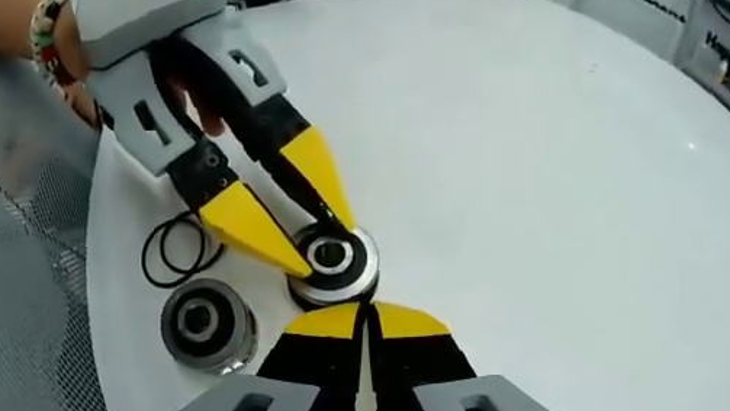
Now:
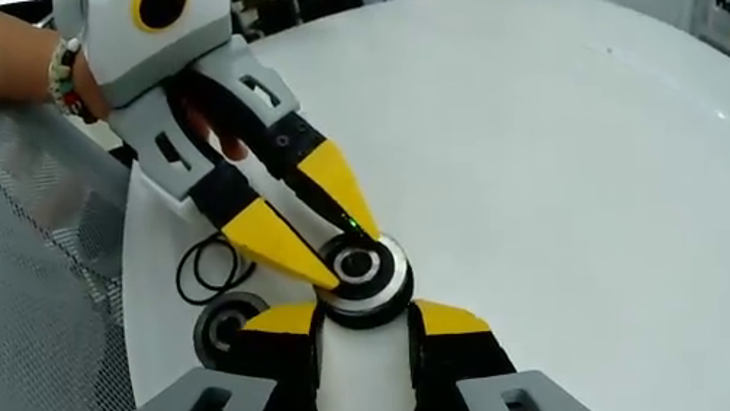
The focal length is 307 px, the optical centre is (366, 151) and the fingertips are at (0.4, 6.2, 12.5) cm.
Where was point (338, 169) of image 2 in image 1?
[321, 157]
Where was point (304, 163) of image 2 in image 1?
[286, 148]
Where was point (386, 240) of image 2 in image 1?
[360, 232]
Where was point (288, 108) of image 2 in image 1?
[275, 89]
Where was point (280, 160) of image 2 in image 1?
[264, 143]
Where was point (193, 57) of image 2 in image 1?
[184, 23]
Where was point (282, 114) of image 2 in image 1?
[268, 94]
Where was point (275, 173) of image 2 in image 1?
[252, 154]
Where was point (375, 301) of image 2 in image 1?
[347, 293]
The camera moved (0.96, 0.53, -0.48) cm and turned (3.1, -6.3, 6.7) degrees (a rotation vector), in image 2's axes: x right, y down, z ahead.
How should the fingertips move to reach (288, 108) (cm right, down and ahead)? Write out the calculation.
Match in image 1: (275, 89)
Lens distortion: small
With the camera's turn undone = (275, 89) rotated by (-3.1, 6.3, -6.7) degrees = (306, 116)
Shift in x = 306 - 288 = 18 px
Pixels from centre = 306 - 366 = -60 px
Depth = (focal length · move right - pixels from centre · move ahead) / shift = (307 · 0.96 - (-60) · (-0.48)) / 18 = (294.72 - 28.8) / 18 = 265.92 / 18 = 14.8 cm
Right of the camera ≈ -3.9 cm
Down from the camera ≈ -2.2 cm
From the fingertips = (right, down, depth) - fingertips = (-3.9, -2.2, 14.8) - (0.4, 6.2, 12.5) = (-4.3, -8.4, 2.3) cm
Would closing now pinch that exact spot? no
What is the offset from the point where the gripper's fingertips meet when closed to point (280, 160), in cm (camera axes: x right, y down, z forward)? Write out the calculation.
Match in image 1: (264, 143)
Lens distortion: small
With the camera's turn undone = (264, 143) rotated by (-3.1, 6.3, -6.7) degrees = (301, 169)
Shift in x = 301 - 280 = 21 px
Pixels from centre = 301 - 366 = -65 px
Depth = (focal length · move right - pixels from centre · move ahead) / shift = (307 · 0.96 - (-65) · (-0.48)) / 21 = (294.72 - 31.2) / 21 = 263.52 / 21 = 12.5 cm
Right of the camera = (x - centre x) · depth / focal length = (280 - 366) · 12.5 / 307 = -3.5 cm
Down from the camera = (y - centre y) · depth / focal length = (160 - 151) · 12.5 / 307 = 0.4 cm
From the fingertips = (right, down, depth) - fingertips = (-3.5, 0.4, 12.5) - (0.4, 6.2, 12.5) = (-3.9, -5.8, 0.0) cm
Would closing now pinch that exact spot? no
